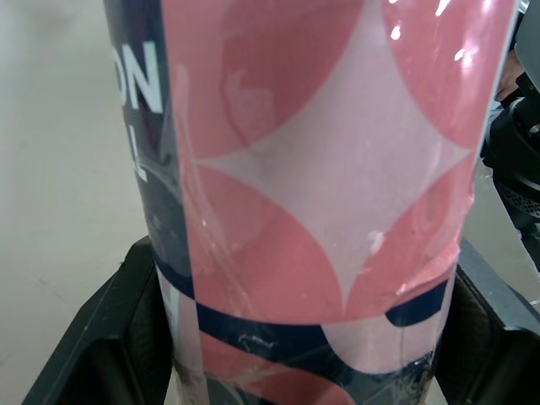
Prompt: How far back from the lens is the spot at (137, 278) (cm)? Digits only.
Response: 6.5

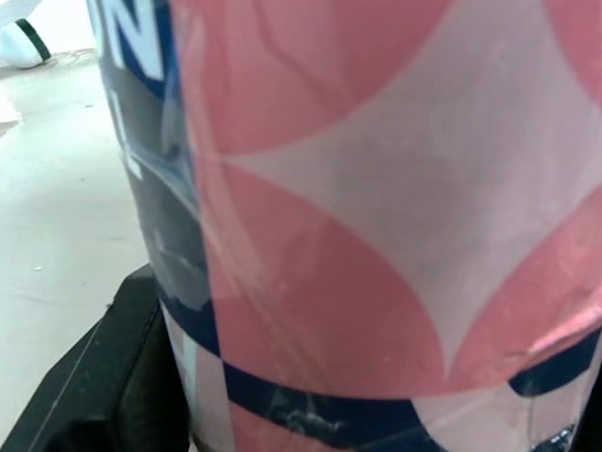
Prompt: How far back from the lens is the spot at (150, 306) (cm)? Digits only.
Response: 7.0

